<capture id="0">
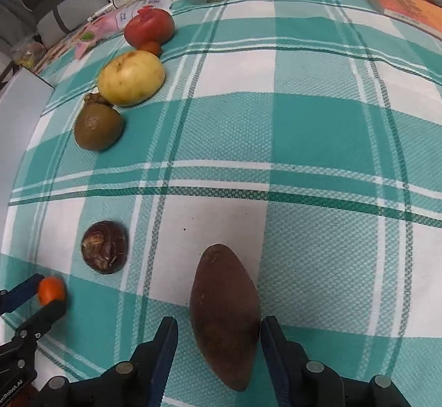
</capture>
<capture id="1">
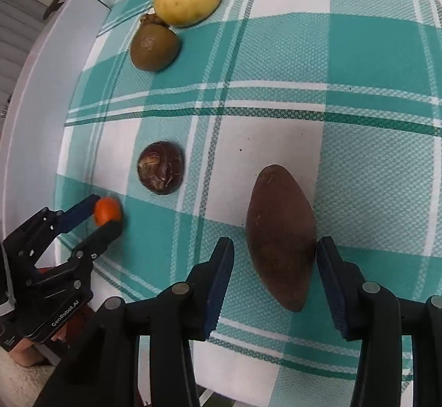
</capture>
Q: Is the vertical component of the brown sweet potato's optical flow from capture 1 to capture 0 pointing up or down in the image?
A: Down
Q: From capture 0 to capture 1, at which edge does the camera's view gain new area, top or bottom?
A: Bottom
